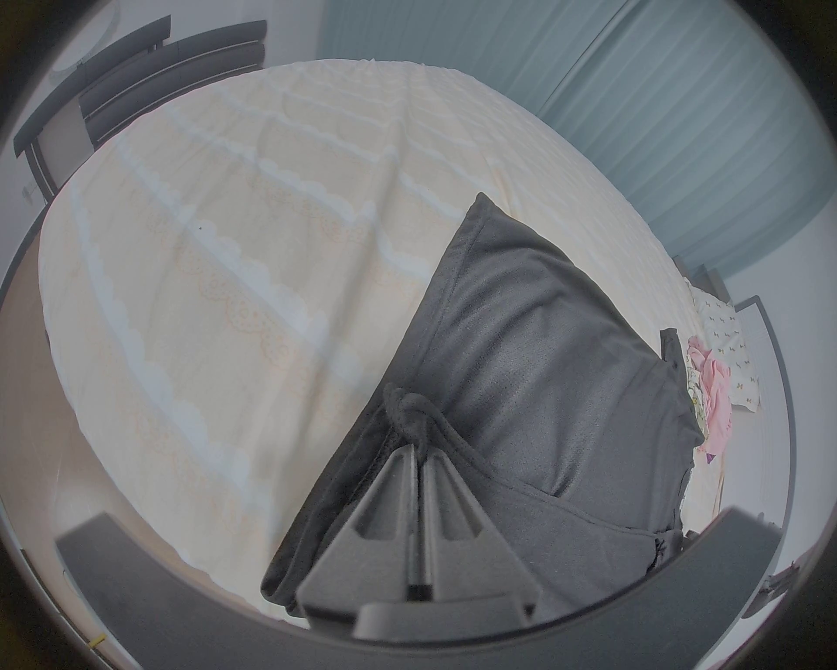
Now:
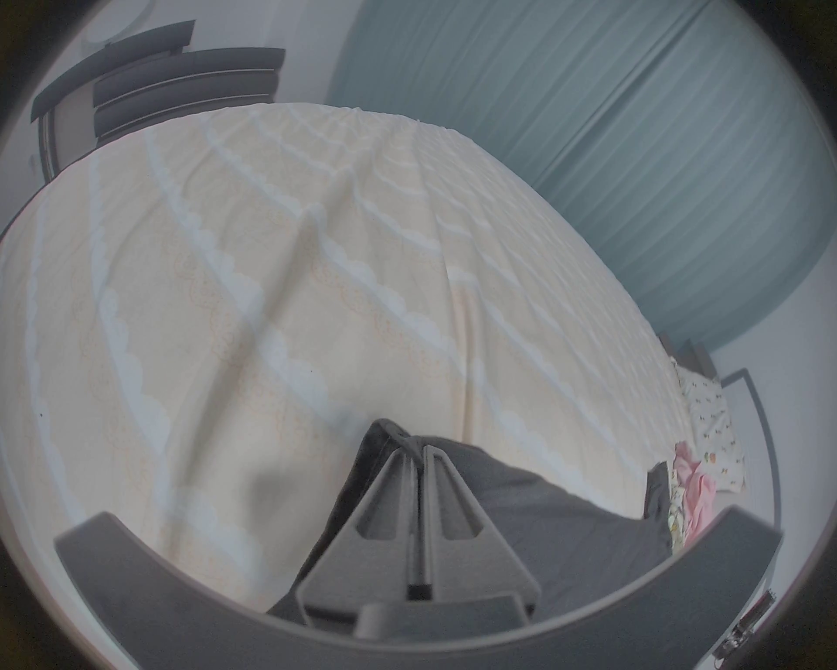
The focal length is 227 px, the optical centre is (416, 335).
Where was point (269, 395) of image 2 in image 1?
[410, 197]
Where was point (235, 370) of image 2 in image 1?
[388, 185]
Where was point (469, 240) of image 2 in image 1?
[493, 147]
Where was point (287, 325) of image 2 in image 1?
[407, 172]
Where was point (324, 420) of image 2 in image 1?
[442, 211]
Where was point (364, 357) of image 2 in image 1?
[452, 190]
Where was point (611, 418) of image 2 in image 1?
[618, 276]
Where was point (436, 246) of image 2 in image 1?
[473, 147]
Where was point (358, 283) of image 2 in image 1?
[436, 160]
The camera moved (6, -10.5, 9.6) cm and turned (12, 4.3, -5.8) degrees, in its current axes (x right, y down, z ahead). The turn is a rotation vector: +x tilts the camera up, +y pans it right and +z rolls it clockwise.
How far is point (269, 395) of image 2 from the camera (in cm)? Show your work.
Same point in image 1: (410, 197)
Lens distortion: too large to triangulate
Estimated depth ≈ 9.4 cm
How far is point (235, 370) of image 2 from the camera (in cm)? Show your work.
Same point in image 1: (388, 185)
Lens distortion: too large to triangulate
Estimated depth ≈ 8.9 cm
